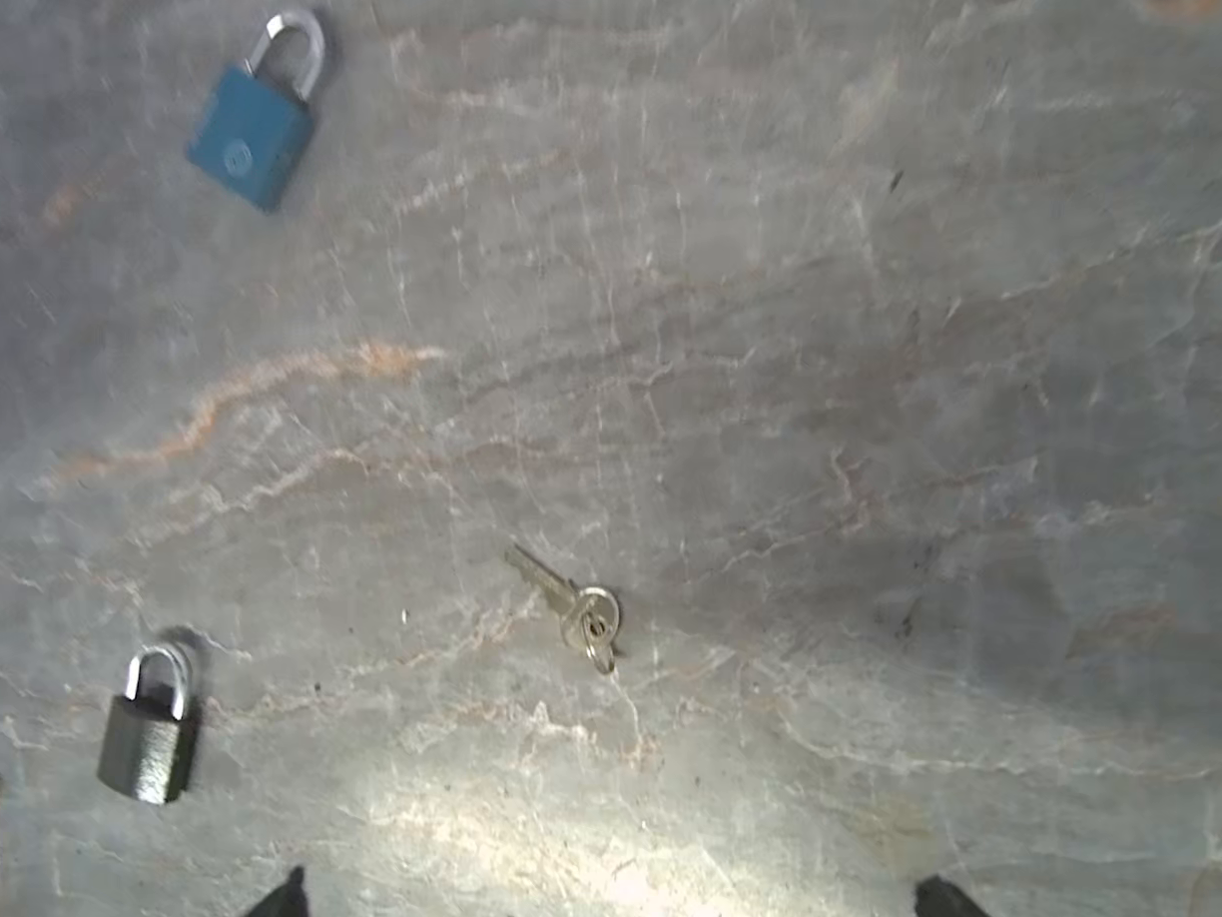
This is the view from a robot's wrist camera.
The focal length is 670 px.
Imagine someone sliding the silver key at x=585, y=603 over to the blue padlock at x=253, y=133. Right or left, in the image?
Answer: left
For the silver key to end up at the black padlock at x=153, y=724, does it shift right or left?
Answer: left
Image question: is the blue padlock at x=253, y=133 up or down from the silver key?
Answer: up
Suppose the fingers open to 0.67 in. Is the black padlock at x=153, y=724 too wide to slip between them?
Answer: yes
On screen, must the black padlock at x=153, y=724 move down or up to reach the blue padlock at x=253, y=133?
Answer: up
